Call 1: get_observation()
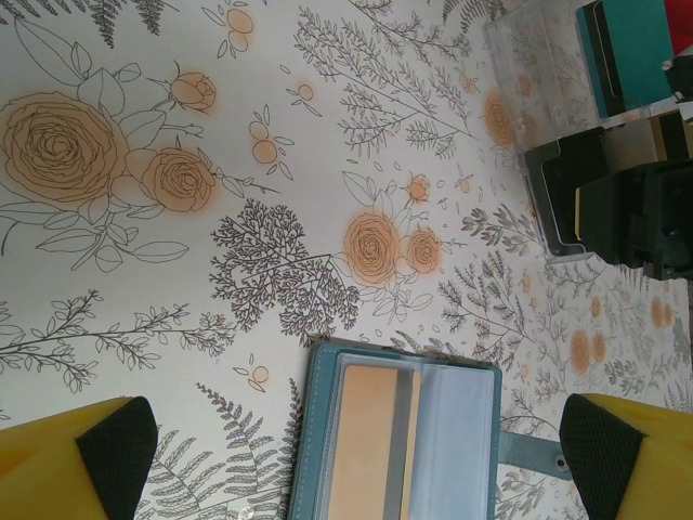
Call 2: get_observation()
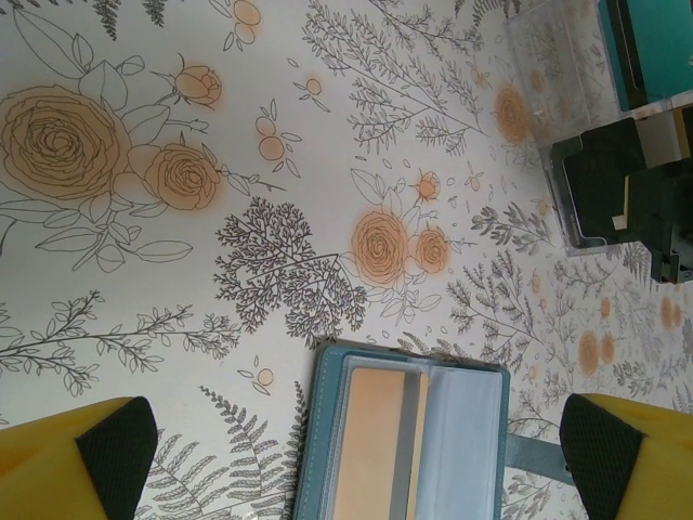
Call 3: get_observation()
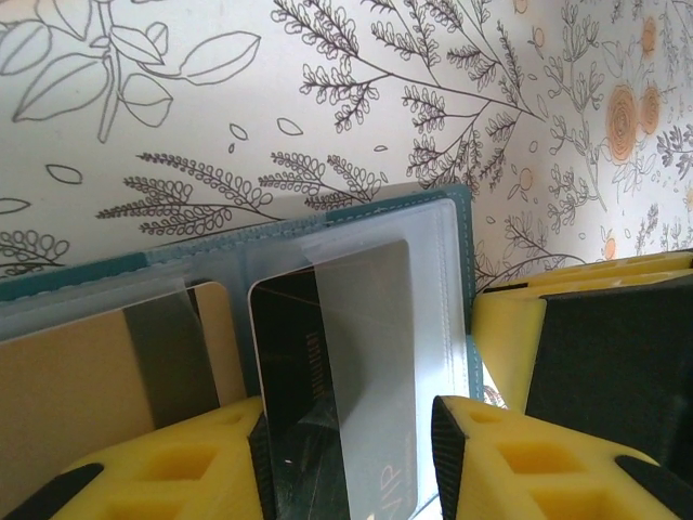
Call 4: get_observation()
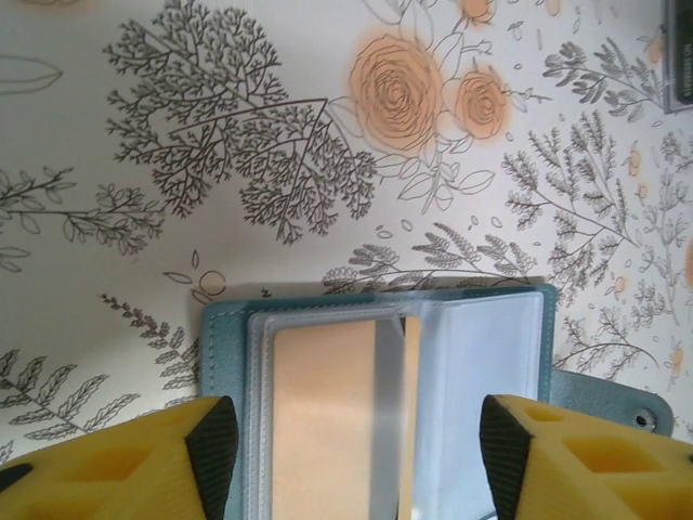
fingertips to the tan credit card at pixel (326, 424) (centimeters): left 1.0 / down 3.4 / forward 2.9
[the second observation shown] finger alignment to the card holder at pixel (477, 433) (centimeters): right 7.5 / down 13.5
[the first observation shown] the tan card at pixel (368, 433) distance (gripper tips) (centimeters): 12.8
